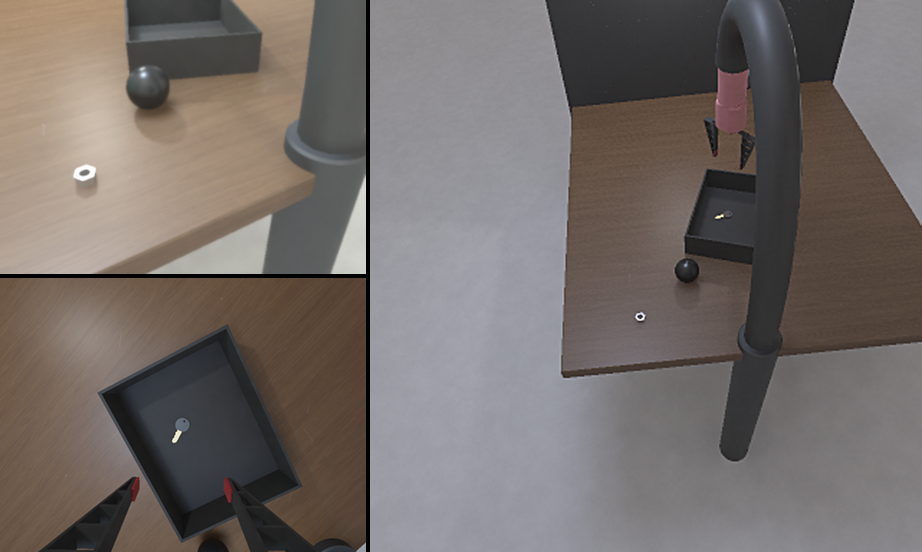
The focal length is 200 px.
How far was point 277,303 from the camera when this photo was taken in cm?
31.3

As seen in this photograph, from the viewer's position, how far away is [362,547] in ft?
3.606

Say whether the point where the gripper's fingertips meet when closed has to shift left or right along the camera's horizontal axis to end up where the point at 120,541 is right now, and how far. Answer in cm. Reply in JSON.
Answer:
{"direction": "left", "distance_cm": 11.3}

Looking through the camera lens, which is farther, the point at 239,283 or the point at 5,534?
the point at 5,534

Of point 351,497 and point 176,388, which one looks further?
point 351,497

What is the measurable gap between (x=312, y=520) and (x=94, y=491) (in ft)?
1.308

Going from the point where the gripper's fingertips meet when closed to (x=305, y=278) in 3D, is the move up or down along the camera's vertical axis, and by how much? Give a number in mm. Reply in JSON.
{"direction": "up", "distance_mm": 270}

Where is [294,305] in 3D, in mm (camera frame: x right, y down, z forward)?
(179, -175, 313)

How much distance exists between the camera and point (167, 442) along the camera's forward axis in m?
0.337

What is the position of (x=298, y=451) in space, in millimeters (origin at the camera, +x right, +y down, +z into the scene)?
(201, 63, 342)

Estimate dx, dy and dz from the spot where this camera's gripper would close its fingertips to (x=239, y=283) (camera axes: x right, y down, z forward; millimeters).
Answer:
(89, -263, 152)

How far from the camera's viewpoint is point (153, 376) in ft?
1.062

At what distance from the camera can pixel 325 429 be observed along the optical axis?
33.7 cm

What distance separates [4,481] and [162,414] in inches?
12.07

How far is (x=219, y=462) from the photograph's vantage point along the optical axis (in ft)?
1.119

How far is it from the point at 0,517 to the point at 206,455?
1.279 feet

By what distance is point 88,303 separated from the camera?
12.32 inches

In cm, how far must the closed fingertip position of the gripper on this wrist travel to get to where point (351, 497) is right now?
37.3

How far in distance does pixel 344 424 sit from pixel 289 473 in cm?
14.1

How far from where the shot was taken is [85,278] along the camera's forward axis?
0.309m

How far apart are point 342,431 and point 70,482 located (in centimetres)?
48.4

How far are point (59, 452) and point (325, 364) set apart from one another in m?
0.475

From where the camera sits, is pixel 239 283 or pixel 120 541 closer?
pixel 239 283

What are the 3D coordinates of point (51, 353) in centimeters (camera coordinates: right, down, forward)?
(-21.6, -10.0, 32.2)

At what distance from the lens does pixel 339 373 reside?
0.326 metres
